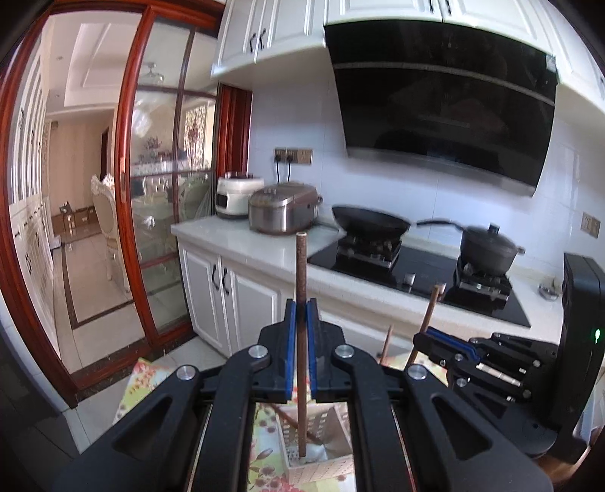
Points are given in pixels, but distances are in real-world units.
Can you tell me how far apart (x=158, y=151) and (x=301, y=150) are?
82.9 centimetres

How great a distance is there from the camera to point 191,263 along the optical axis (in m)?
1.089

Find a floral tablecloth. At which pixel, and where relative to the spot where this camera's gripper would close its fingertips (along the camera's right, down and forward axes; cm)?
(139, 382), offset (-34.4, 25.0, 21.5)

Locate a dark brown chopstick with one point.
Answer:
(301, 265)

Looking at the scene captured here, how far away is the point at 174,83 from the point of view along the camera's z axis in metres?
0.951

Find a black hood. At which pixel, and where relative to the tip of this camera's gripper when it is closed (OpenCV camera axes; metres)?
(442, 98), offset (0.515, -0.582, 0.474)

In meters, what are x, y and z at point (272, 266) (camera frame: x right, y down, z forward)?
(-0.096, 0.057, 0.763)

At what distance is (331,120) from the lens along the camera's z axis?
111.0cm

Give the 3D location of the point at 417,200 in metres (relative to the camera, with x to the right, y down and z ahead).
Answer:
(0.548, -0.232, 0.996)

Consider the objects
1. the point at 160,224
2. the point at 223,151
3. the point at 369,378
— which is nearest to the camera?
the point at 369,378

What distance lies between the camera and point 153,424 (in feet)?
0.140

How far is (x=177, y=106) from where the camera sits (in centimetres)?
103.8

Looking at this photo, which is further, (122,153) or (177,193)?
(177,193)

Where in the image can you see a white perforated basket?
[302,472]

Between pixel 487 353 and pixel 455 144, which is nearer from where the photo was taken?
pixel 487 353

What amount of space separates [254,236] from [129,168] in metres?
0.760

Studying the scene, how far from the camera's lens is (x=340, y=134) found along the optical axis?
1.109 m

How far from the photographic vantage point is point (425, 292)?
2.029 ft

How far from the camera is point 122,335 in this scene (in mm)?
1274

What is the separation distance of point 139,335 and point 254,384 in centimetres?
183.7

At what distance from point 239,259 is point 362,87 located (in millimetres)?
830

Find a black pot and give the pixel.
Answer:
(491, 249)

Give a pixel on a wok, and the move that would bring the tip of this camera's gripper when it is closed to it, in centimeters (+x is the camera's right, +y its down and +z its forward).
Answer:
(371,223), offset (22.5, -11.6, 60.0)
